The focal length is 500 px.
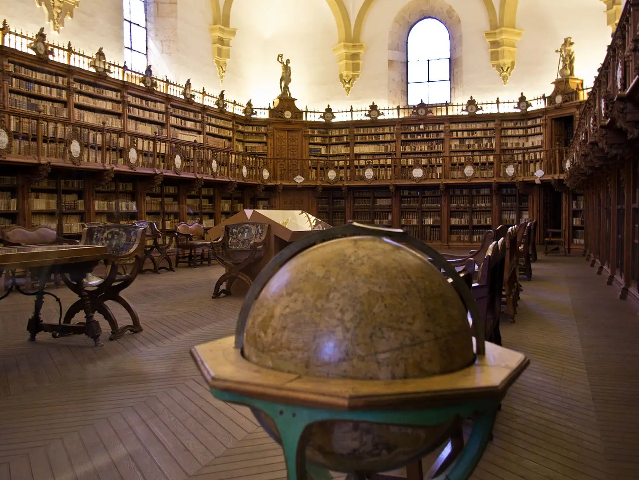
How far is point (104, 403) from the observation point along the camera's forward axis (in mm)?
2766

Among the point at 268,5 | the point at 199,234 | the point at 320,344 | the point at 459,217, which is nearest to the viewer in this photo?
the point at 320,344

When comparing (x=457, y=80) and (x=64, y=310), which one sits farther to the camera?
(x=457, y=80)

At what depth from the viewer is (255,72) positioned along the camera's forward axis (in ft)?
55.2

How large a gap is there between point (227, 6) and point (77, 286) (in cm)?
1371

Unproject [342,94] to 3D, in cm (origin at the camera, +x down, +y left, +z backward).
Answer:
(-498, -78, -1725)

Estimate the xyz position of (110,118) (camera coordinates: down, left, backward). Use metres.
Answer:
(-2.60, 4.48, -10.80)

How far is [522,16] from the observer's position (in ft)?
51.3

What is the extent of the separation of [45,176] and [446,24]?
45.0ft

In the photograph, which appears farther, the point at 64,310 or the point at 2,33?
the point at 2,33

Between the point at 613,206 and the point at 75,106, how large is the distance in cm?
980

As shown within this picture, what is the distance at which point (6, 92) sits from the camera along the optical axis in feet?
28.6

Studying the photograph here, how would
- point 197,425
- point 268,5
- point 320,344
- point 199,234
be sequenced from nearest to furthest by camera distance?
point 320,344, point 197,425, point 199,234, point 268,5

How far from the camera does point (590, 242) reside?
35.5 feet

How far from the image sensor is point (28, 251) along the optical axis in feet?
11.3

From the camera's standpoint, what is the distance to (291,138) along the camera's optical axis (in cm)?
1504

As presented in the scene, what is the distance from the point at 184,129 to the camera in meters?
12.8

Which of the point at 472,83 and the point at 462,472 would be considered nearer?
the point at 462,472

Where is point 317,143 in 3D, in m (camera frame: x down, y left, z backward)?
(-2.93, 0.06, -15.37)

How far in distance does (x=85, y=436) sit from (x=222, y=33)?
1507 cm

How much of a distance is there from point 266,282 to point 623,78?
3.73 m

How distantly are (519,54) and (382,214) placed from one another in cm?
670

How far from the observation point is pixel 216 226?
23.8ft
